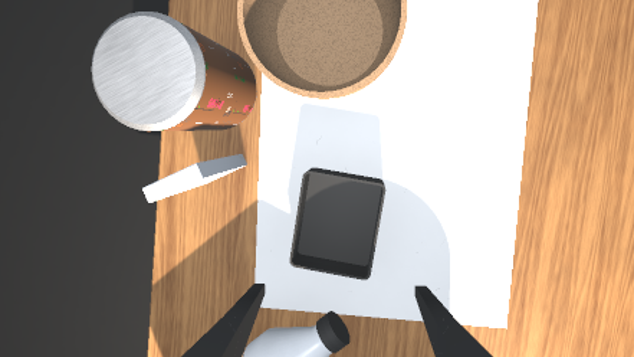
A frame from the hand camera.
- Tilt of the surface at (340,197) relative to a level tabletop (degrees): 0
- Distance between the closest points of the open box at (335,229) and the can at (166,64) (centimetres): 7
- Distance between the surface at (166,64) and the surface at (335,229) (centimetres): 19
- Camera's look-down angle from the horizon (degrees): 78
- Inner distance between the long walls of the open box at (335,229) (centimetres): 7
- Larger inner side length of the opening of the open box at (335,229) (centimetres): 8
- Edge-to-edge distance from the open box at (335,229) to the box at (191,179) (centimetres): 6
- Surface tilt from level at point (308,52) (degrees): 0
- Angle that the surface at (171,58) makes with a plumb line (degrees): 90
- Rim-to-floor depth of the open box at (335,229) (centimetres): 3
